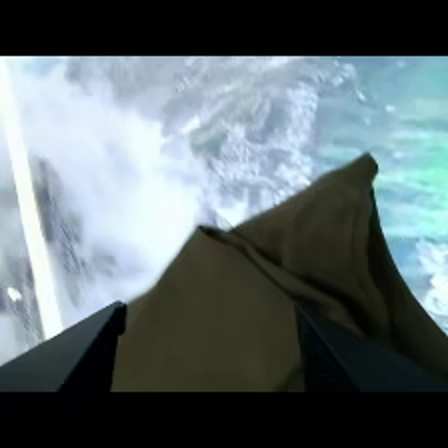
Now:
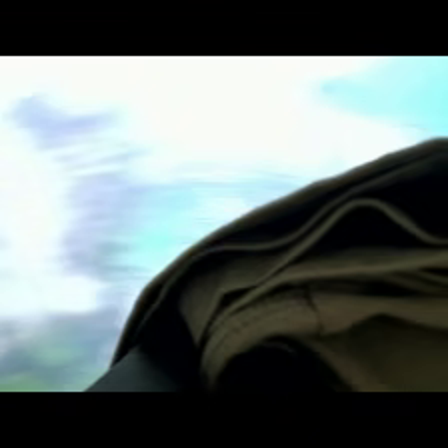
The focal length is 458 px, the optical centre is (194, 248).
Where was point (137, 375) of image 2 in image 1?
on the gripper
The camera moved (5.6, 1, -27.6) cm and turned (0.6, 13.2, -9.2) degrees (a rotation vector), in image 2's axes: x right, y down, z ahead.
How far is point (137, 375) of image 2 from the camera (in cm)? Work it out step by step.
Match in image 1: it moves with the camera, so can't triangulate
Depth by eye: about 11.0 cm
